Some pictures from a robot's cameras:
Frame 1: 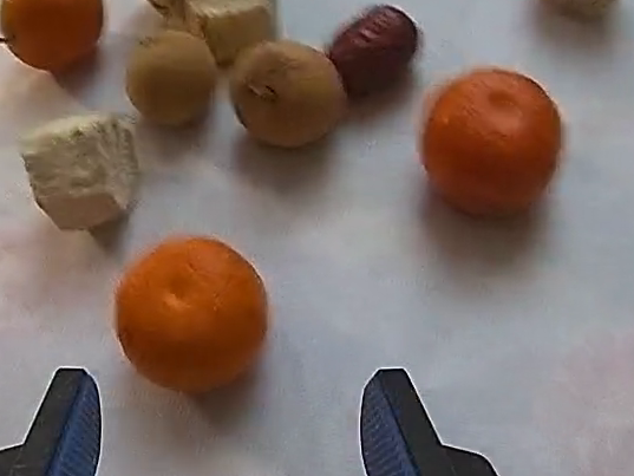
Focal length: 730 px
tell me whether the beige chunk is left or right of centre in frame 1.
left
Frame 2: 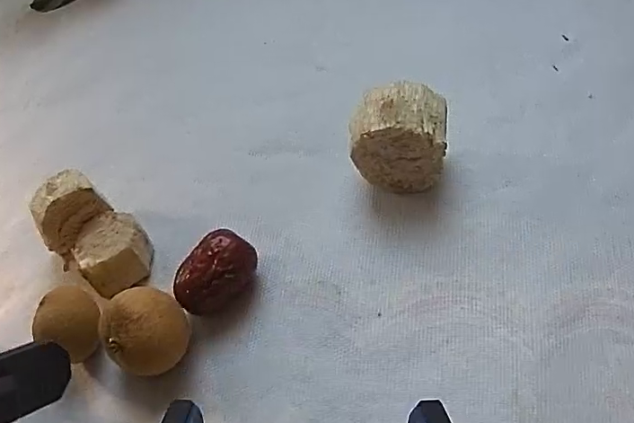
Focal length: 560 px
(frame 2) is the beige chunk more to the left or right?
left
